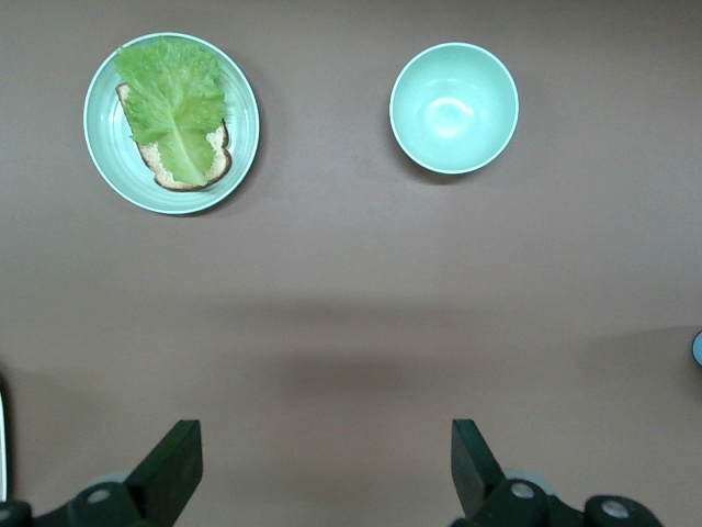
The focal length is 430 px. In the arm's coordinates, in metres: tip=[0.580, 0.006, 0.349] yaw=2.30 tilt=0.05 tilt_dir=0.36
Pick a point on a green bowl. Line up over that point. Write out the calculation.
Green bowl: pixel (453, 109)
Going straight down, the gripper lands at: (350, 281)
Offset right in the image ≈ 0.122 m
Offset up in the image ≈ 0.198 m
Image right, in the arm's axes = (cos(yaw), sin(yaw)) = (cos(2.30), sin(2.30)) = (-0.666, 0.746)
Image up, in the arm's axes = (-sin(yaw), cos(yaw)) = (-0.746, -0.666)
Move = offset right × image right + offset up × image up = 0.122 × (-0.666, 0.746) + 0.198 × (-0.746, -0.666) = (-0.229, -0.041) m
Goal = tip + move = (0.580, 0.006) + (-0.229, -0.041) = (0.351, -0.035) m
Distance to move = √((-0.229)² + (-0.041)²) = 0.233 m
Already lined up (within 0.02 m)? 0.233 ≥ 0.02, so no
